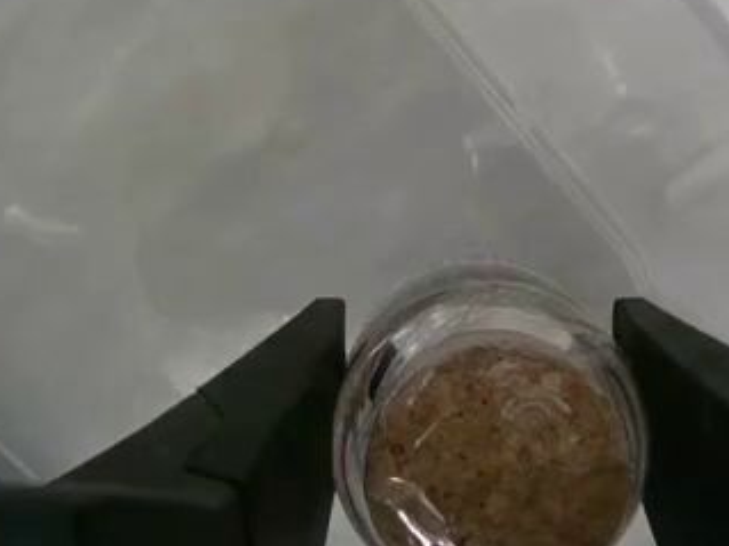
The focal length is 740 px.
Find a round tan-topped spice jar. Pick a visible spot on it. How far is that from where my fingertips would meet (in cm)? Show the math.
Where the fingertips would meet: pixel (481, 330), depth ≈ 11.0 cm
Round tan-topped spice jar: pixel (490, 430), depth ≈ 7.6 cm
Ahead = object depth - fingertip depth = 7.6 - 11.0 = -3.4 cm
Right of the fingertips ≈ -0.2 cm
Down from the fingertips ≈ 0.4 cm
Total distance = √(ahead² + right² + down²) = √((-3.4)² + (-0.2)² + 0.4²) = 3.4 cm
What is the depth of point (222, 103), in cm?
13.9
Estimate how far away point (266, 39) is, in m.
0.14
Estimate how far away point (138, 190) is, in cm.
14.2
